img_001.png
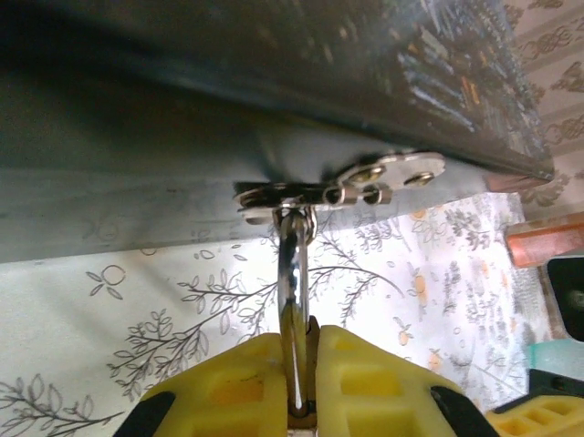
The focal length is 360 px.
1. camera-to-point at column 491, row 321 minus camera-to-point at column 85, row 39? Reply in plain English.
Relative to the point at column 85, row 39, the point at column 491, row 321 is further back by 280mm.
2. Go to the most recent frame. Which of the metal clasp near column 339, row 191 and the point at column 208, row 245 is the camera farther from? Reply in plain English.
For the metal clasp near column 339, row 191 versus the point at column 208, row 245, the deeper object is the point at column 208, row 245.
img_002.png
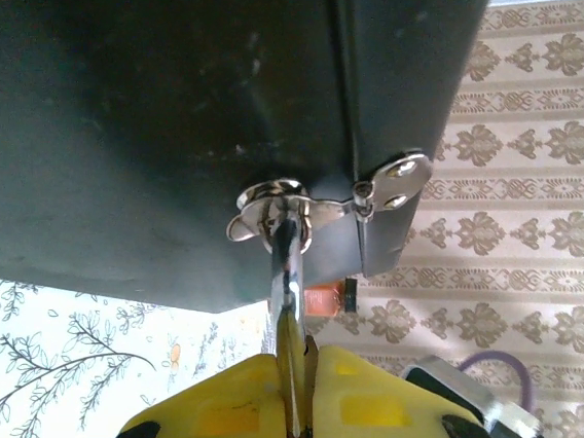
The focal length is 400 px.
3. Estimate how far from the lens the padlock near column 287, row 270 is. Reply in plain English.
The camera sees the padlock near column 287, row 270 at a depth of 69mm.
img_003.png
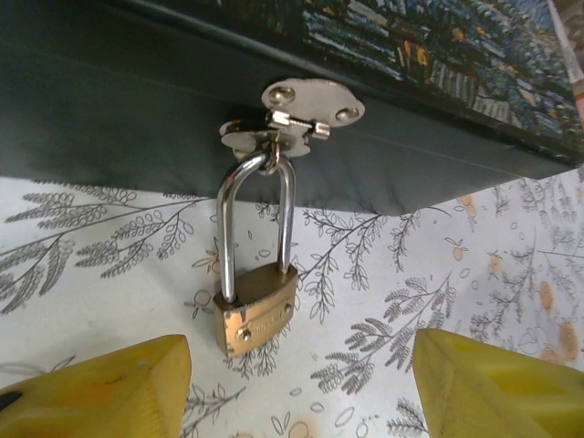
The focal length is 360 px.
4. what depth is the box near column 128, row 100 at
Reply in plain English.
The estimated depth of the box near column 128, row 100 from the camera is 72mm.
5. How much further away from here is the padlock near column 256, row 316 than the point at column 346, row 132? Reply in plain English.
Relative to the point at column 346, row 132, the padlock near column 256, row 316 is further back by 27mm.
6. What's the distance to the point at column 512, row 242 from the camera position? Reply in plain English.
Measured from the camera, the point at column 512, row 242 is 253mm away.
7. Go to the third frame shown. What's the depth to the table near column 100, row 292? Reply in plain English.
From the lens, the table near column 100, row 292 is about 111mm away.
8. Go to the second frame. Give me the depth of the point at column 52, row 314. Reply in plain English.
Measured from the camera, the point at column 52, row 314 is 157mm away.
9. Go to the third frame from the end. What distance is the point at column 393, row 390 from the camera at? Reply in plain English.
Seen from the camera, the point at column 393, row 390 lies at a depth of 68mm.
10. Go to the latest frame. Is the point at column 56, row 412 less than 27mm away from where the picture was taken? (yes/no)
No.
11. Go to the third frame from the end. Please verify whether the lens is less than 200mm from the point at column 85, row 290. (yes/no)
Yes.
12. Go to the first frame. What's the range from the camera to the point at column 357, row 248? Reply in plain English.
The camera sees the point at column 357, row 248 at a depth of 186mm.
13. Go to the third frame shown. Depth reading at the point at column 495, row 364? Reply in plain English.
Looking through the camera, the point at column 495, row 364 is about 71mm away.
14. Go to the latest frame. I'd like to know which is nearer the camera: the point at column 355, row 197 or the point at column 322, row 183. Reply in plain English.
Between the point at column 322, row 183 and the point at column 355, row 197, the nearer to the camera turns out to be the point at column 322, row 183.
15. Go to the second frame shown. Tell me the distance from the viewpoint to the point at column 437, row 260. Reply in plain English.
Relative to the camera, the point at column 437, row 260 sits at a depth of 631mm.
